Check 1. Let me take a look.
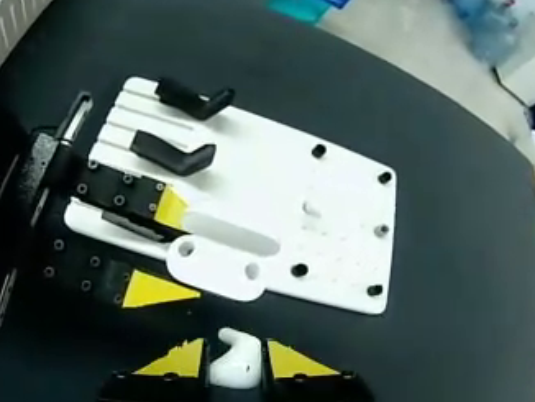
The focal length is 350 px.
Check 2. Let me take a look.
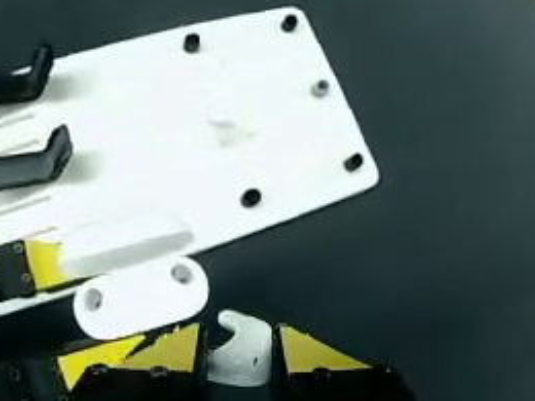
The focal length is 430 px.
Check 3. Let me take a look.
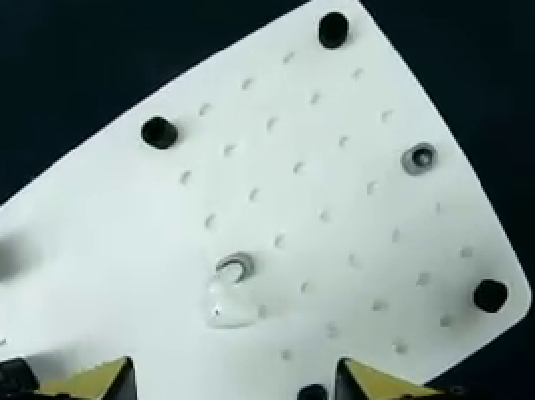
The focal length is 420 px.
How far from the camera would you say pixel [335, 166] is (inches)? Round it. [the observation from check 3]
6 inches.
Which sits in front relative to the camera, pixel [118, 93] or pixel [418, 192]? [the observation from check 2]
Pixel [118, 93].
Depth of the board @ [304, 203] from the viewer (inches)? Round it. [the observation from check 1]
12 inches.
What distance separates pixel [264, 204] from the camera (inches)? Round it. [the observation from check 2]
11 inches.
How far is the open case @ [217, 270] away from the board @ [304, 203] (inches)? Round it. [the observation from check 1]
7 inches.
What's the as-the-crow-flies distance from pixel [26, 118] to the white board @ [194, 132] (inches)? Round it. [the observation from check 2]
5 inches.
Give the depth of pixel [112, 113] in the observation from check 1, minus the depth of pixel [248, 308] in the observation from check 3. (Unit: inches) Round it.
5 inches.
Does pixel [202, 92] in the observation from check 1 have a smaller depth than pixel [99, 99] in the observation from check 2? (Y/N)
N.
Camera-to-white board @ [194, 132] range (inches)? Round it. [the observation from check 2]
11 inches.
